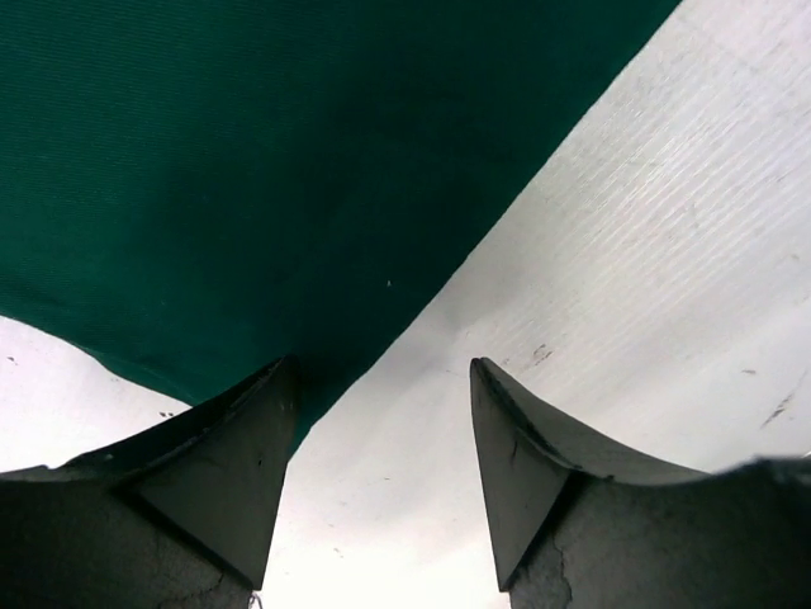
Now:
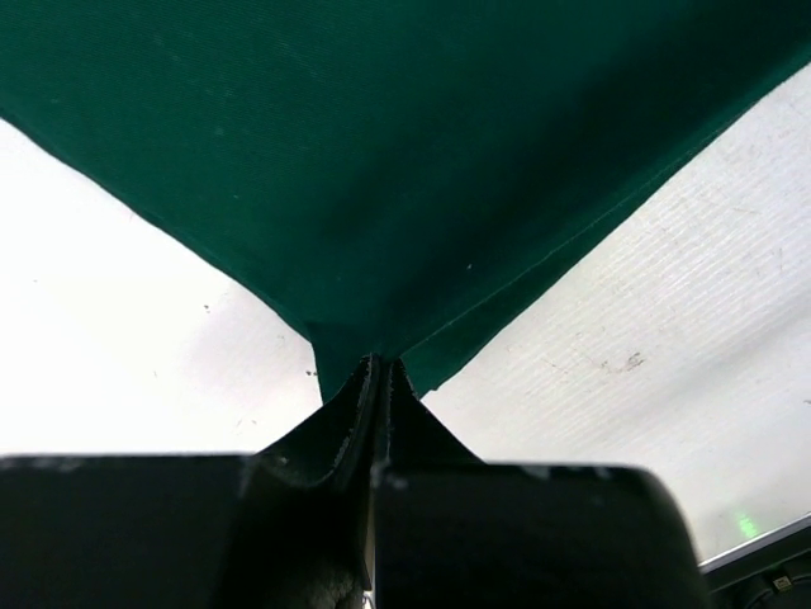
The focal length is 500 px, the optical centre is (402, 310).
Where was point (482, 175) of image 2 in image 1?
[294, 161]
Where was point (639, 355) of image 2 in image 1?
[545, 347]
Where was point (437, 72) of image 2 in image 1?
[192, 29]
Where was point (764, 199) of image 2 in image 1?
[665, 146]
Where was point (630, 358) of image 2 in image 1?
[535, 351]
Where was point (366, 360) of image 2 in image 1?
on the gripper
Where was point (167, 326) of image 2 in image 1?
out of view
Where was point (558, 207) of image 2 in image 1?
[403, 189]
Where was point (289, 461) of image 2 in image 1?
on the gripper
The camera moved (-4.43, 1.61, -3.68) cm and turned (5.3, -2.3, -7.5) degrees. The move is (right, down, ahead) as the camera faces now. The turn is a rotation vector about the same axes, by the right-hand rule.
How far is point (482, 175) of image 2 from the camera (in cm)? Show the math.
In image 1: (294, 161)
Lens distortion: small
Corrected for the turn = (294, 161) rotated by (-5.3, 2.3, 7.5) degrees = (334, 200)
Parallax in x = 334 − 482 = -148 px
Pixels from centre = 334 − 402 = -68 px
Depth = (focal length × move right − pixels from centre × move ahead) ÷ parallax = (500 × (-4.43) − (-68) × (-3.68)) ÷ (-148) = (-2215 − 250.24) ÷ (-148) = -2465.24 ÷ (-148) = 16.7 cm
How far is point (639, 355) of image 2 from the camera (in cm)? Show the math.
In image 1: (545, 347)
Lens distortion: small
Corrected for the turn = (545, 347) rotated by (-5.3, 2.3, 7.5) degrees = (560, 415)
Parallax in x = 560 − 639 = -79 px
Pixels from centre = 560 − 402 = 158 px
Depth = (focal length × move right − pixels from centre × move ahead) ÷ parallax = (500 × (-4.43) − 158 × (-3.68)) ÷ (-79) = (-2215 − (-581.44)) ÷ (-79) = -1633.56 ÷ (-79) = 20.7 cm
